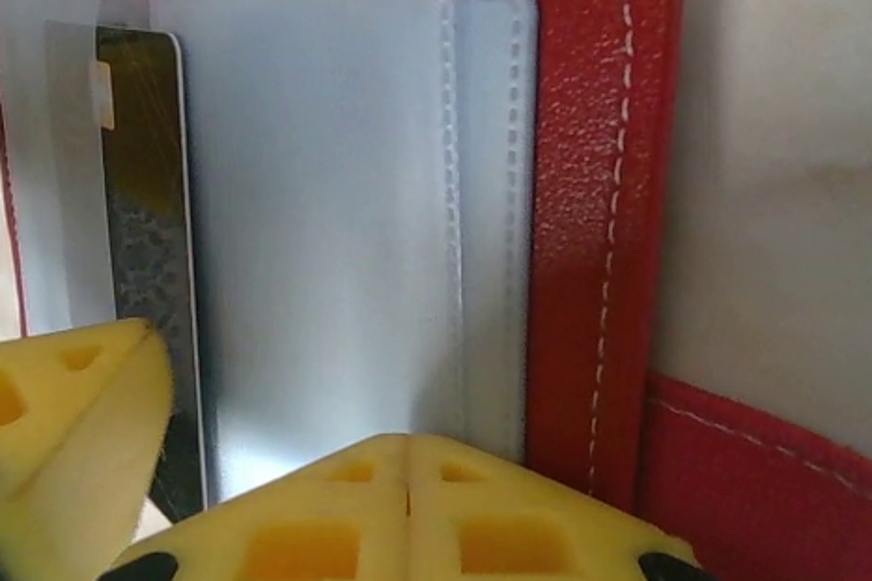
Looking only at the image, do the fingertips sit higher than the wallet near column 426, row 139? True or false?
False
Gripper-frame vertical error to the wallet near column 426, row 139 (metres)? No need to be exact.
0.04 m up
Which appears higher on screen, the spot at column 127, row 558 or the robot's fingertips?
The robot's fingertips
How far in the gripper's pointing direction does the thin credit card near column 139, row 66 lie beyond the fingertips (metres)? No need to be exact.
0.04 m
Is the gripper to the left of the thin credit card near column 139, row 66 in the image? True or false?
False
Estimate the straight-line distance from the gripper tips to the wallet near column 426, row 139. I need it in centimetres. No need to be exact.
4 cm
